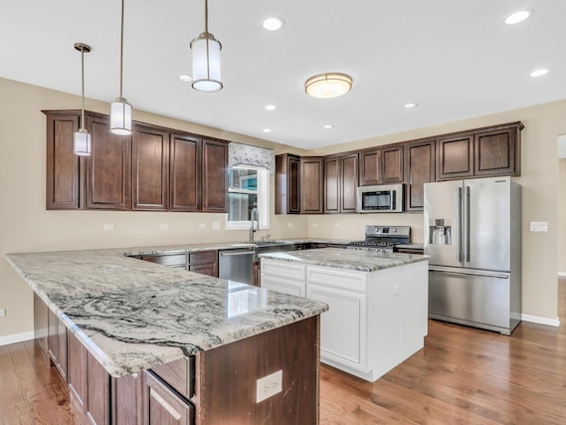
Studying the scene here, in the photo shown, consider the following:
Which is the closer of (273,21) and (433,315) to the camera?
(273,21)

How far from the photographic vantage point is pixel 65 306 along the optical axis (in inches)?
51.1

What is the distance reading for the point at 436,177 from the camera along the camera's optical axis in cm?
463

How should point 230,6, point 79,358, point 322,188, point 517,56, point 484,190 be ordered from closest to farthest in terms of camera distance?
point 79,358
point 230,6
point 517,56
point 484,190
point 322,188

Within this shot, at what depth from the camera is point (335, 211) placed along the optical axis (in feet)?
18.9

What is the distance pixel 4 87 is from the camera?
315 centimetres

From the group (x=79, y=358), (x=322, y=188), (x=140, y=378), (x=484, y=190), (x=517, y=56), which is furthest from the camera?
(x=322, y=188)

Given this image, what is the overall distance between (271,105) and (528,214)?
344 centimetres

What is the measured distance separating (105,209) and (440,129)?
4574 millimetres

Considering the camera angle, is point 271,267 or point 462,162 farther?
point 462,162

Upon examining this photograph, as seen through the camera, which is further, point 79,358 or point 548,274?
point 548,274

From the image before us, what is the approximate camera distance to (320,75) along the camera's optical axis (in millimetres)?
3115

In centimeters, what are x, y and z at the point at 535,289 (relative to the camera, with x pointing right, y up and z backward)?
(304, -92, -409)

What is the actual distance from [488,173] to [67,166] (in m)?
4.90

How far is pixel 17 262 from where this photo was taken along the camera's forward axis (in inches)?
103

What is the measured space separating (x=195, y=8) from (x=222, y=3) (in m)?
0.19

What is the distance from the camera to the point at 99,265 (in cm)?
242

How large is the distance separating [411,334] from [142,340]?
2668mm

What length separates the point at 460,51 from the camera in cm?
274

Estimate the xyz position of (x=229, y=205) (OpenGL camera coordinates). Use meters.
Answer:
(-0.86, 0.11, -5.19)

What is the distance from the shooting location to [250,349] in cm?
108

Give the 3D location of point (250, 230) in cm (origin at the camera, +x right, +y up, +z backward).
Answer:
(-55, -30, -540)

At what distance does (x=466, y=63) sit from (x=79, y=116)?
150 inches
